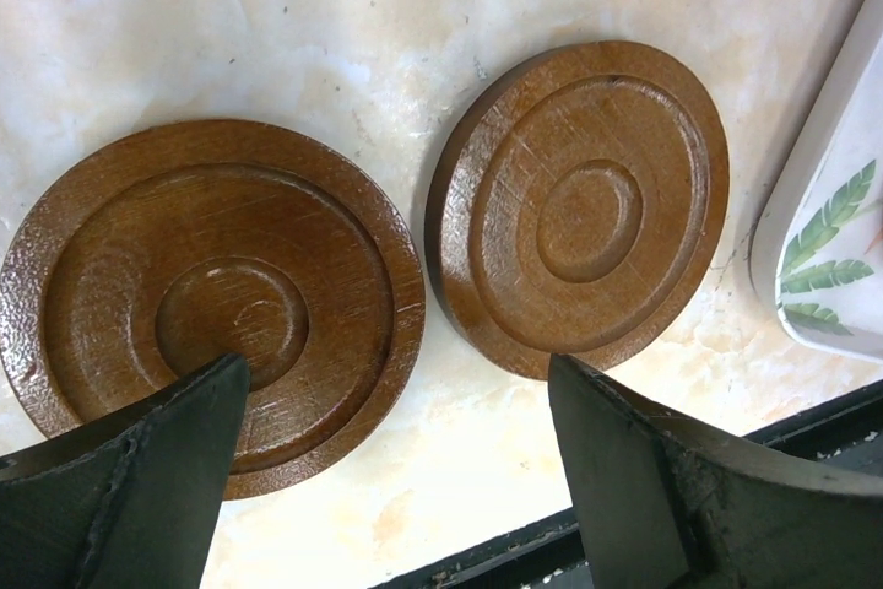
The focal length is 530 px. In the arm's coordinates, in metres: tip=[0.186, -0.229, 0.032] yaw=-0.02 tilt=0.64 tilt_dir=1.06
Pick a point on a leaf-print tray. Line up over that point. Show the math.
Leaf-print tray: at (828, 275)
Where the gripper would land: (384, 350)
Error right in the picture ≈ 0.201 m
Error up in the picture ≈ 0.003 m
Picture right, in the arm's axes = (cos(yaw), sin(yaw)) = (cos(-0.02), sin(-0.02)) = (1.000, -0.020)
Picture up, in the arm's axes = (-sin(yaw), cos(yaw)) = (0.020, 1.000)
Move = error right * picture right + error up * picture up = 0.201 * (1.000, -0.020) + 0.003 * (0.020, 1.000) = (0.201, -0.001) m
Target = tip + move = (0.186, -0.229) + (0.201, -0.001) = (0.387, -0.230) m
Distance to move = sqrt(0.201^2 + (-0.001)^2) = 0.201 m
Already lined up (within 0.02 m)? 0.201 >= 0.02, so no
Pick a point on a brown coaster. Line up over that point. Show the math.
Brown coaster: at (215, 242)
Where the gripper would land: (384, 350)
Error right in the picture ≈ -0.045 m
Error up in the picture ≈ 0.035 m
Picture right, in the arm's axes = (cos(yaw), sin(yaw)) = (cos(-0.02), sin(-0.02)) = (1.000, -0.020)
Picture up, in the arm's axes = (-sin(yaw), cos(yaw)) = (0.020, 1.000)
Move = error right * picture right + error up * picture up = -0.045 * (1.000, -0.020) + 0.035 * (0.020, 1.000) = (-0.044, 0.036) m
Target = tip + move = (0.186, -0.229) + (-0.044, 0.036) = (0.142, -0.193) m
Distance to move = sqrt((-0.044)^2 + 0.036^2) = 0.057 m
Already lined up (within 0.02 m)? 0.057 >= 0.02, so no
